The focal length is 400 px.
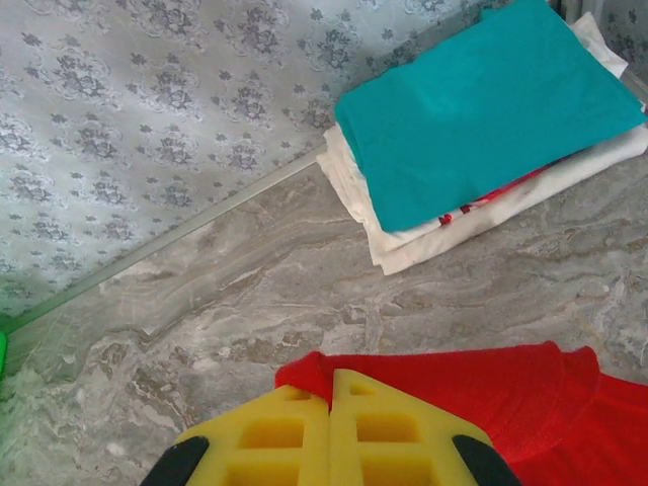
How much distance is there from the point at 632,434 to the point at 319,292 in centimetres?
28.7

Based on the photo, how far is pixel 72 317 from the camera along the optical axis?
0.616 m

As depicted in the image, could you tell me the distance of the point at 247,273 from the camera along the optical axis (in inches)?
19.52

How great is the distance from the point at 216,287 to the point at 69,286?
0.330 meters

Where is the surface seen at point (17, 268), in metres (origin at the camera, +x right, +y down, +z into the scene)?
(-0.473, 0.039, 0.602)

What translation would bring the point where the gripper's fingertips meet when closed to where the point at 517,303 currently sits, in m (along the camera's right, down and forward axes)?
(0.169, 0.017, 0.254)

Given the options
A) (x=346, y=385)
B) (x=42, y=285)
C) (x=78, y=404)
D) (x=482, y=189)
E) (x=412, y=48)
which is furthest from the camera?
(x=42, y=285)

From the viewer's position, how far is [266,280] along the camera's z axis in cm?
47.8

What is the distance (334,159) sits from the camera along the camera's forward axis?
19.05 inches

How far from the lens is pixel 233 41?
40.0 cm

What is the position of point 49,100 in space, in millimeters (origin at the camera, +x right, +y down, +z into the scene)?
(-283, -146, 401)

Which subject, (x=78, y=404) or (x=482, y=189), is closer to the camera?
(x=482, y=189)

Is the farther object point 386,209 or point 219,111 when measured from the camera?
point 219,111

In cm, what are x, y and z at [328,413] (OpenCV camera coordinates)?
(0.1, 3.1, 7.2)

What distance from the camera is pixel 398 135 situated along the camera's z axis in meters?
0.411

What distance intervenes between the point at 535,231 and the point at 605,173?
0.266 feet

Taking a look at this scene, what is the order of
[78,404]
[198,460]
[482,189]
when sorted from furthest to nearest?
[78,404] > [482,189] > [198,460]

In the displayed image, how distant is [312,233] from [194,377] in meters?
0.222

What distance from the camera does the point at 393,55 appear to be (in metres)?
0.459

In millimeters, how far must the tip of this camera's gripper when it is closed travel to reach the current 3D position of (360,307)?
322

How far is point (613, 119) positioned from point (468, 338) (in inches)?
8.51

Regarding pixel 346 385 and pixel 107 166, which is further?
pixel 107 166

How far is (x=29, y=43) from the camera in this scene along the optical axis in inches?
13.96

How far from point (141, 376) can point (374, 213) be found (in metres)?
0.366

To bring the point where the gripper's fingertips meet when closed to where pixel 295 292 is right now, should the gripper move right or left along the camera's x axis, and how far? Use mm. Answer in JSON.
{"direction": "left", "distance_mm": 36}

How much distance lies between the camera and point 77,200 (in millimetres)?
521

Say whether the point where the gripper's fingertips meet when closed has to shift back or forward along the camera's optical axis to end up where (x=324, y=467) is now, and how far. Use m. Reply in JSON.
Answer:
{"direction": "back", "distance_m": 0.037}
